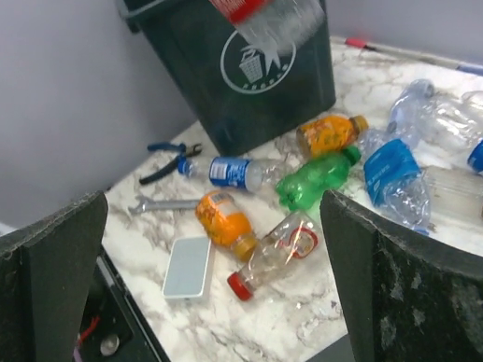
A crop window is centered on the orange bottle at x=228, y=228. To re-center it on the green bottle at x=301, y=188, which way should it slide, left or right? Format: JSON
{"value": "right"}
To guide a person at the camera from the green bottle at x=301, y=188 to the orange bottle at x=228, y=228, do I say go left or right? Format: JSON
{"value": "left"}
